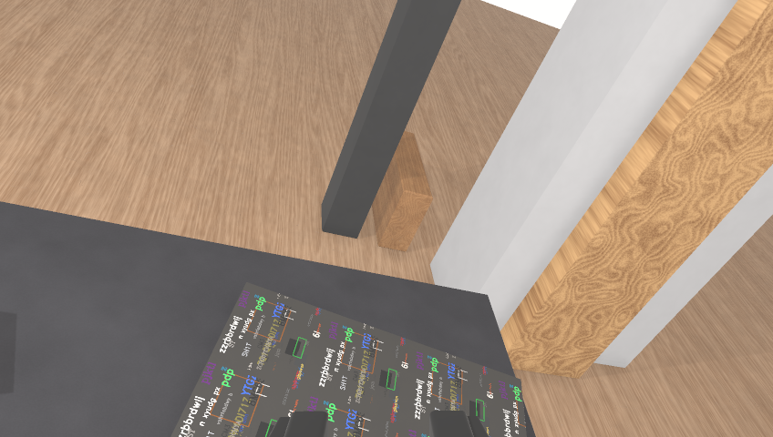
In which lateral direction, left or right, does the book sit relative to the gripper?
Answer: left
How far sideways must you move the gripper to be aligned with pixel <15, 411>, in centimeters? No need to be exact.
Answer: left 18 centimeters
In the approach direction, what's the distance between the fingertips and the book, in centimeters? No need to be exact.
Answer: approx. 23 centimeters
